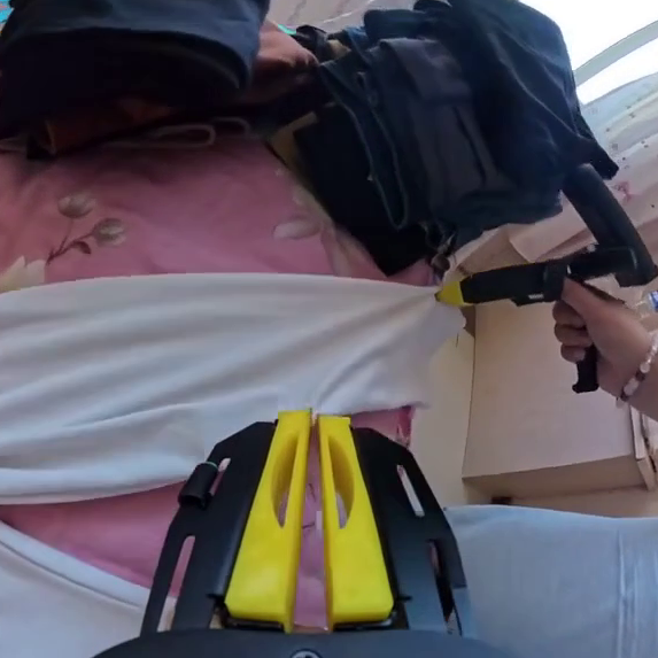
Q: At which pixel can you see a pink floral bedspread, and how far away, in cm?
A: [142, 217], 25.0 centimetres
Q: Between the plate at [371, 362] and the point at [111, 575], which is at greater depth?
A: I don't see any plate in this image.
